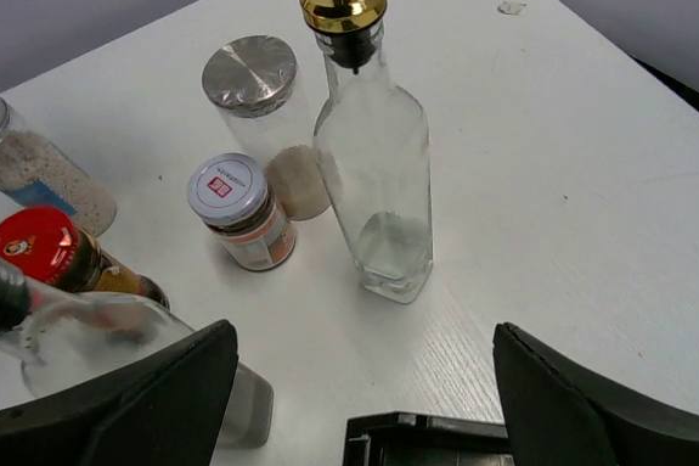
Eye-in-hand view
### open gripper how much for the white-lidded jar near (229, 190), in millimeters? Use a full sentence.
The breadth of the white-lidded jar near (229, 190) is about 57 millimeters.

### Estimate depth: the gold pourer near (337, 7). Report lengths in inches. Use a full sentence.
The camera sees the gold pourer near (337, 7) at a depth of 7.2 inches.

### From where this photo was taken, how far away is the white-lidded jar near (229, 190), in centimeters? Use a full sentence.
The white-lidded jar near (229, 190) is at a depth of 36.2 centimeters.

